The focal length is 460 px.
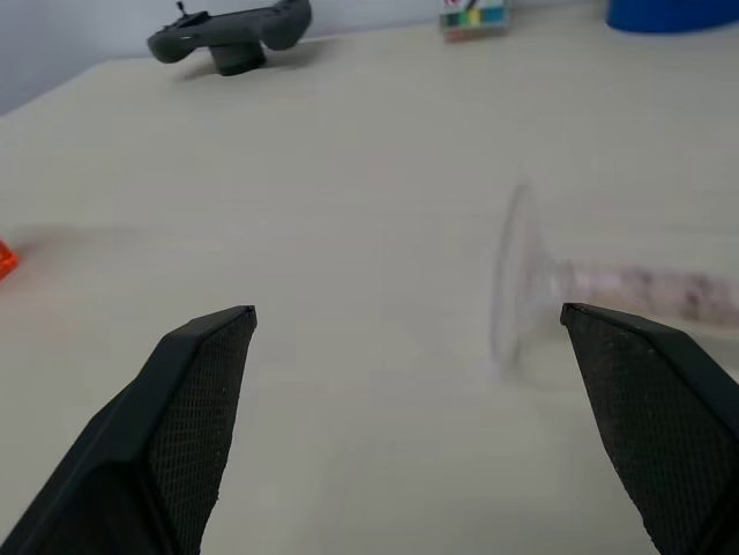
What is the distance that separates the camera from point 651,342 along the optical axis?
7.3cm

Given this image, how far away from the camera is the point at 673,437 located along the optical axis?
6.6 centimetres

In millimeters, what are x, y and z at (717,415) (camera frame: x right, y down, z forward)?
(47, 18, 59)

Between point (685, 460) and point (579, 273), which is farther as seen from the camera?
point (579, 273)

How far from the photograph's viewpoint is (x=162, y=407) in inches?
2.39

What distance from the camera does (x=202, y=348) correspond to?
0.073 m

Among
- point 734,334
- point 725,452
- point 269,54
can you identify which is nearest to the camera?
point 725,452

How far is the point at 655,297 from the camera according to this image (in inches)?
6.71

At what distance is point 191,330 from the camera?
0.081 metres

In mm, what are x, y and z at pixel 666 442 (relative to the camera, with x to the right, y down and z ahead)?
(46, 25, 68)

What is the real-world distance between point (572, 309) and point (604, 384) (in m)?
0.020

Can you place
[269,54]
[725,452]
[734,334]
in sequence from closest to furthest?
[725,452]
[734,334]
[269,54]

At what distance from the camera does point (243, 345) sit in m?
0.096

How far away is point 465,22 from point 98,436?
20.83 inches

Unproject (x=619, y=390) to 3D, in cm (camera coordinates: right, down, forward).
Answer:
(4.6, 2.0, 8.1)

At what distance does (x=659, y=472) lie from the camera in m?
0.069

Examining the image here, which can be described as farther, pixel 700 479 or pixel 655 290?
pixel 655 290

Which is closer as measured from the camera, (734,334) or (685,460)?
(685,460)

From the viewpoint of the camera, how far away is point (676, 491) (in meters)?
0.066

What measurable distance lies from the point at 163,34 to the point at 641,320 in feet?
2.147

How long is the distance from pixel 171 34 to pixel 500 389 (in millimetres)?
606

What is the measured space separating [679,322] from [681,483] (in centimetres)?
12.6

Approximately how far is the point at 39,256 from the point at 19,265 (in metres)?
0.015
